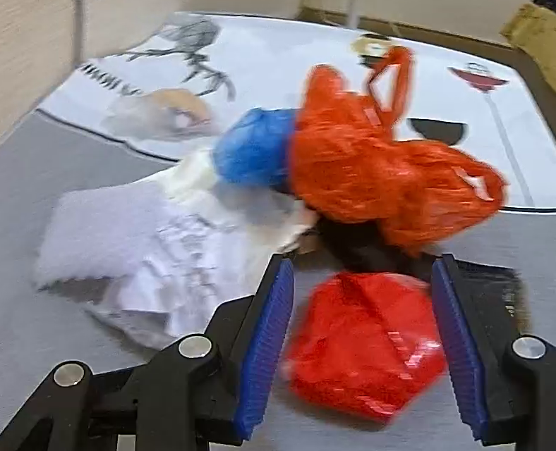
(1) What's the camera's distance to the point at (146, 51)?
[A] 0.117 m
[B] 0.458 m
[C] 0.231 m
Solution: B
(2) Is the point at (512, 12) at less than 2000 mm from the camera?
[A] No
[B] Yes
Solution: B
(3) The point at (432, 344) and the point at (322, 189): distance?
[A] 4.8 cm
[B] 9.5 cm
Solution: B
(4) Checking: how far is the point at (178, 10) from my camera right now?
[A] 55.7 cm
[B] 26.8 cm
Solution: A
